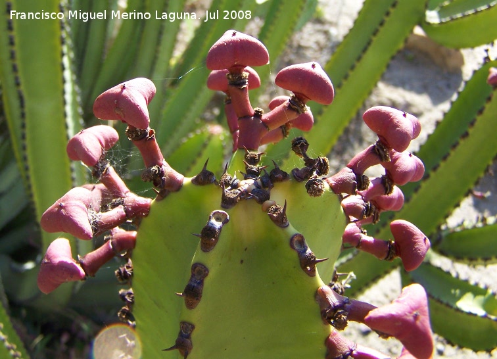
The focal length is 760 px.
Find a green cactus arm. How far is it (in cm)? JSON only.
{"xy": [235, 273], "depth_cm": 18.9}
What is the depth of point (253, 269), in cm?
19.0
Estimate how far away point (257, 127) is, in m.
0.203
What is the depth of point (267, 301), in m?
0.191
